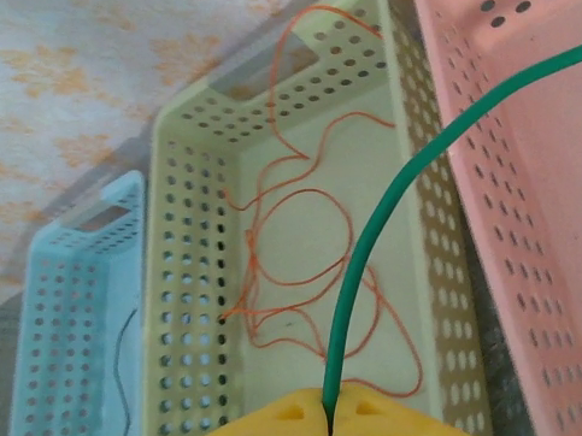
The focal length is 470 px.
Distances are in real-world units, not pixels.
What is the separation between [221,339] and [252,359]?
2.9 centimetres

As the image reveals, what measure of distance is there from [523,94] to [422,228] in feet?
0.399

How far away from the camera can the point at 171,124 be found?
377 millimetres

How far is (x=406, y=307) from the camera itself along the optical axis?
282 mm

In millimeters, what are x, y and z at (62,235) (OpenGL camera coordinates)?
(-223, -17, -479)

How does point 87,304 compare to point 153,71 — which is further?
point 87,304

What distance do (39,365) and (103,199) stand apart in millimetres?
183

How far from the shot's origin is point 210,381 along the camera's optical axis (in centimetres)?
34.0

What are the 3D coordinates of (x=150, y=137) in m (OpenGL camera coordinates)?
(-0.119, 0.068, -0.414)

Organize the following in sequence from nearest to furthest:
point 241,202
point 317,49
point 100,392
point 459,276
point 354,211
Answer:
point 459,276 → point 317,49 → point 354,211 → point 241,202 → point 100,392

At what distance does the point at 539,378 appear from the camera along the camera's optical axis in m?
0.161

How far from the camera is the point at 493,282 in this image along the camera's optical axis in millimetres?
175

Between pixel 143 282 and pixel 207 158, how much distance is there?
0.118m

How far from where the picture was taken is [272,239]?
37.3 cm

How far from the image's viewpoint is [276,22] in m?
0.314

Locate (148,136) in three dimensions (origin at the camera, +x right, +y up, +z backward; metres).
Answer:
(-0.120, 0.069, -0.412)

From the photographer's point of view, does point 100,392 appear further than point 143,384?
Yes

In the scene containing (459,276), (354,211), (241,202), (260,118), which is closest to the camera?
(459,276)

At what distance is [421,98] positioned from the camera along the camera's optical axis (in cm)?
24.4

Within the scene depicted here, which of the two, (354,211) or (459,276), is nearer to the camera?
(459,276)

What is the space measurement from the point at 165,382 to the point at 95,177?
22.5cm

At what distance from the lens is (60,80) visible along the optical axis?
342 mm

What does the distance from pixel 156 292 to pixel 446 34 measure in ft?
0.804
